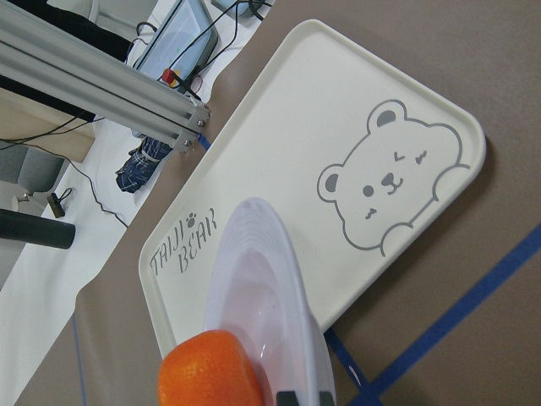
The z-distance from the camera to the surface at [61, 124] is 108 cm.
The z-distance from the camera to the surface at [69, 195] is 115 cm.
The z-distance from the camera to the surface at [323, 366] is 15 cm.
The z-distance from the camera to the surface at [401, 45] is 34 cm.
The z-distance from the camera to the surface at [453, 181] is 27 cm.
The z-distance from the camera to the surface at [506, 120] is 26 cm.
